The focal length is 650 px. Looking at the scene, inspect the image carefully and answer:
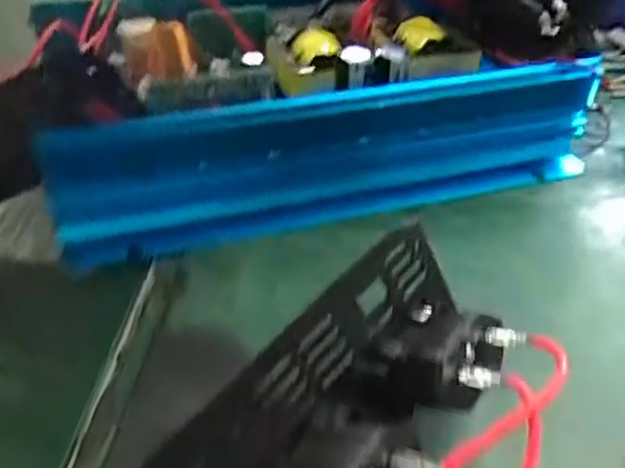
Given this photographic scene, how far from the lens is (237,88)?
0.295m

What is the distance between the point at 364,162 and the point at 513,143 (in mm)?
83

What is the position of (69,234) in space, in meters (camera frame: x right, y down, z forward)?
(-0.103, 0.000, 0.276)

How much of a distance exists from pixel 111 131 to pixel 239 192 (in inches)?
2.53

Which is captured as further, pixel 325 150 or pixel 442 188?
pixel 442 188

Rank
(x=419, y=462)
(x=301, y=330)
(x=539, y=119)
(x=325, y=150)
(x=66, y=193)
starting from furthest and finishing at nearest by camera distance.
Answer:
(x=539, y=119) → (x=325, y=150) → (x=66, y=193) → (x=301, y=330) → (x=419, y=462)

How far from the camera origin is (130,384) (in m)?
0.235

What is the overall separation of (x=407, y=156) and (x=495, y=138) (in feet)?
0.156

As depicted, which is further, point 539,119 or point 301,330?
point 539,119

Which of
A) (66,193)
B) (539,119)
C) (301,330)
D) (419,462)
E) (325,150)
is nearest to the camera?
(419,462)

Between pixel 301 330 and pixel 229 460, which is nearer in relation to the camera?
pixel 229 460

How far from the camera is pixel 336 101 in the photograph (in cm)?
27.9

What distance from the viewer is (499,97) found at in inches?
11.93

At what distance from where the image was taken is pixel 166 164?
27.1cm

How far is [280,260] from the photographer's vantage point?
28.0cm

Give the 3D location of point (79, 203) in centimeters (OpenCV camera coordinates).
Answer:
(-9.7, -1.3, 27.1)

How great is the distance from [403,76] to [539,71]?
6.6cm

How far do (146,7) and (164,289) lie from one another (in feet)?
0.559

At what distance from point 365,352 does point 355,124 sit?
0.376 ft

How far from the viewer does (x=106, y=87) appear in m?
0.244

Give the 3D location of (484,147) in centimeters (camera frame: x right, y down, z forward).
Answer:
(8.6, -4.3, 32.4)

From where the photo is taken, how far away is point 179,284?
26.9 centimetres

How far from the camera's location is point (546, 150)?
34.1 centimetres
